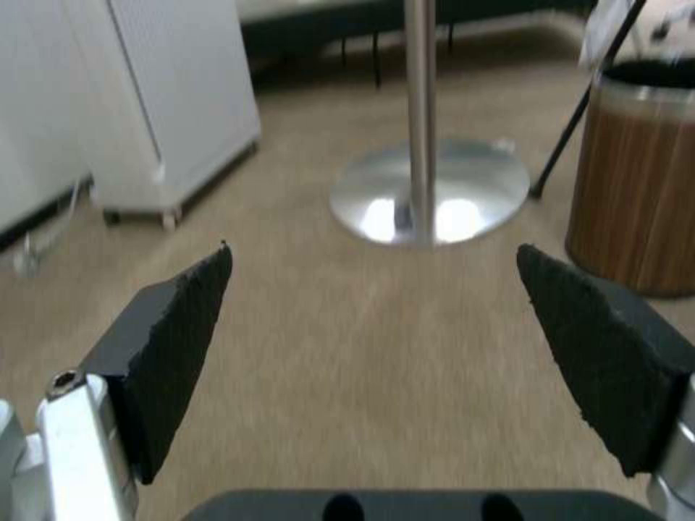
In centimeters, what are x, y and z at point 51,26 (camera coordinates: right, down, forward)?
(-73.3, -42.8, 85.4)

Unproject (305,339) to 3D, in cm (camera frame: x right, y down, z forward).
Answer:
(-8.0, 11.0, 64.1)

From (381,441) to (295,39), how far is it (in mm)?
1727

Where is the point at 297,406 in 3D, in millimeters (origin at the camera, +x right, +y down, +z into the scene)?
(-80, 172, 542)

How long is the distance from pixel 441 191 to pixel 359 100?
915 millimetres

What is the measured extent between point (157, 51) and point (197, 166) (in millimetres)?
258

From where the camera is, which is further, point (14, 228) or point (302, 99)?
point (302, 99)

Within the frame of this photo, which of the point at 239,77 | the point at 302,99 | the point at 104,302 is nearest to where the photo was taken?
the point at 104,302

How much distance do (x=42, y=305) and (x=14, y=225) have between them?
17.92 inches

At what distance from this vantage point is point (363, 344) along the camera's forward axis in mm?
610

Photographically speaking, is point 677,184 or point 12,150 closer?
point 677,184

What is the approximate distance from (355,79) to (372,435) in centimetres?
181.9

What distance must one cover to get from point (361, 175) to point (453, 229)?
36.6cm

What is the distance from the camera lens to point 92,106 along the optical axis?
3.028 ft

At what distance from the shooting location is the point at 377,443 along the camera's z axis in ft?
1.569

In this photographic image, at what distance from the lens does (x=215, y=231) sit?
38.99 inches

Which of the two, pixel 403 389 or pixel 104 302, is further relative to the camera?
pixel 104 302

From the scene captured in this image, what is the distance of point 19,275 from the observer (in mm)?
976

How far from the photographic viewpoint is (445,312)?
24.88 inches

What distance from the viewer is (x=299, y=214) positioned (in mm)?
983

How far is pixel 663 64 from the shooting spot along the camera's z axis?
0.612 metres

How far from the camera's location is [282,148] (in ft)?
4.586

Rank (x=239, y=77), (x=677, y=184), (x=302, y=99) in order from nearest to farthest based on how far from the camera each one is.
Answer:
(x=677, y=184) → (x=239, y=77) → (x=302, y=99)
